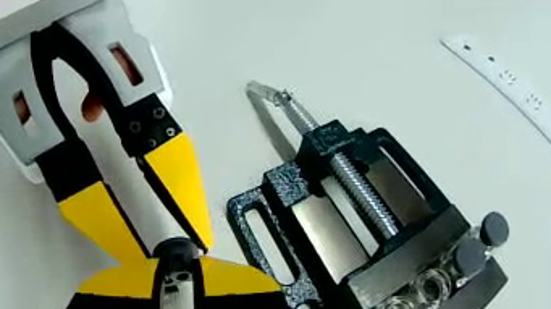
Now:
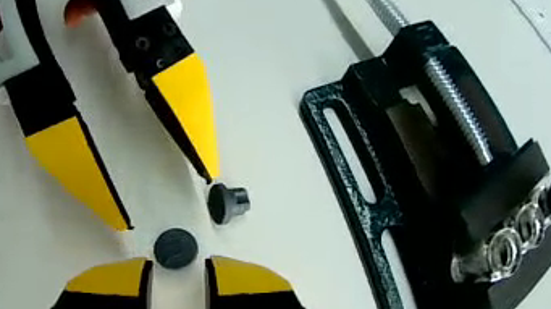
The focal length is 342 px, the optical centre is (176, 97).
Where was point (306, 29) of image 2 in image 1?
[237, 141]
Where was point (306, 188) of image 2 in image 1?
hidden
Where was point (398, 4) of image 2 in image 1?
[329, 98]
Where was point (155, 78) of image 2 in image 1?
moved
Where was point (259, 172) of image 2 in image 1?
hidden
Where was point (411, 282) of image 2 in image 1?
out of view
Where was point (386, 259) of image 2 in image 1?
out of view
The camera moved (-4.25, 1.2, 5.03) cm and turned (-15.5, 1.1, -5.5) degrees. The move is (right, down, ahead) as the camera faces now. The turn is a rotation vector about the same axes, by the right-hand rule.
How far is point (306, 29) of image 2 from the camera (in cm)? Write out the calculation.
Same point in image 1: (237, 141)
Lens distortion: too large to triangulate
Depth: about 20.8 cm
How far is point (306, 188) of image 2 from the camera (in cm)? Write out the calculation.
Same point in image 1: hidden, so can't triangulate
Depth: about 15.4 cm
